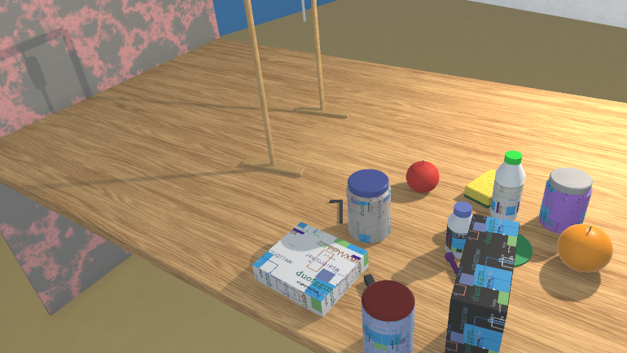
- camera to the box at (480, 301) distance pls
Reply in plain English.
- Close to 20.7 inches.
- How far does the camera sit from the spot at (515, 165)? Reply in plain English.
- The spot at (515, 165) sits about 34.8 inches away.
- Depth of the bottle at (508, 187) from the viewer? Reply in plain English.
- I'd estimate 35.5 inches.
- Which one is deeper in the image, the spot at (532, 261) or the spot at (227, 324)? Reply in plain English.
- the spot at (227, 324)
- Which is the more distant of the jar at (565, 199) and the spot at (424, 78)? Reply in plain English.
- The farther one is the spot at (424, 78).
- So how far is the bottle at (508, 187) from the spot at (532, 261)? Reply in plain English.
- About 5.5 inches apart.
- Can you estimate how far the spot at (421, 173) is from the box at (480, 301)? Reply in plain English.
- Around 19.8 inches, point to point.
